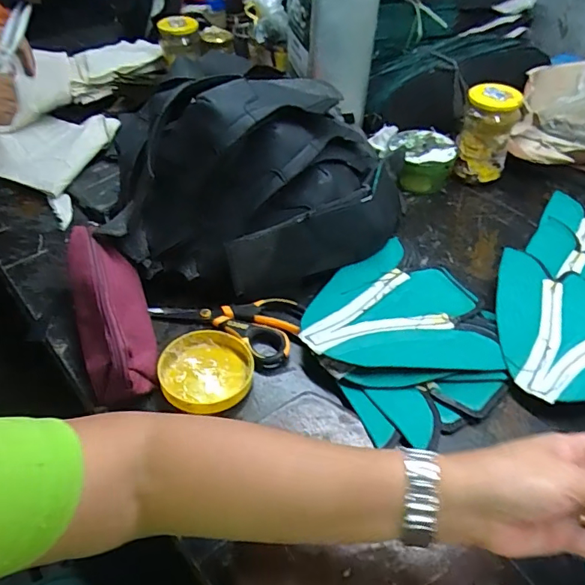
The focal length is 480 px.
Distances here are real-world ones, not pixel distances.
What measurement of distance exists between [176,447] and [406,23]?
34.59 inches

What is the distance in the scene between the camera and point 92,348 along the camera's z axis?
0.482 m

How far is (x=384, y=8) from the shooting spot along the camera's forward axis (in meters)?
0.857

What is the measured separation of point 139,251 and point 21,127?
0.576m

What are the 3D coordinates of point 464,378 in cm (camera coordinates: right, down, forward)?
(17.0, 8.4, 47.6)

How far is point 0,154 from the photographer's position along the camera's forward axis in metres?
0.861

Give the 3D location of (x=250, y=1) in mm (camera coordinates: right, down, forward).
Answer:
(-76, -530, 879)

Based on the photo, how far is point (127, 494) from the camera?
12.09 inches

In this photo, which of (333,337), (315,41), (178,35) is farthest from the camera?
(178,35)

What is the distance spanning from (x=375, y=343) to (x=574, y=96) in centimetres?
58.9

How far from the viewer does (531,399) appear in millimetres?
464

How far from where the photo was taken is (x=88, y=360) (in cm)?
49.0

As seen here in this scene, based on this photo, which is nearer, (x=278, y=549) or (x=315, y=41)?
(x=278, y=549)

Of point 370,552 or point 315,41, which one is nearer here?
point 370,552

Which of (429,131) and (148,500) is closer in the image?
(148,500)

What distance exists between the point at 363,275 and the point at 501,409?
0.202 metres

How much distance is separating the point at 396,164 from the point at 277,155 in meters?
0.224

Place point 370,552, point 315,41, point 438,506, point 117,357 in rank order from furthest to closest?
1. point 315,41
2. point 117,357
3. point 370,552
4. point 438,506

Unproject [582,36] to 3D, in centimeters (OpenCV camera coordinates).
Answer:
(69.3, -61.2, 115.2)

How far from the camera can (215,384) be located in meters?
0.492

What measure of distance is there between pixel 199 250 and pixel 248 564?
0.318 meters

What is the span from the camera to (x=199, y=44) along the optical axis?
947 mm

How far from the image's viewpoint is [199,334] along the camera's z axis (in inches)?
20.65
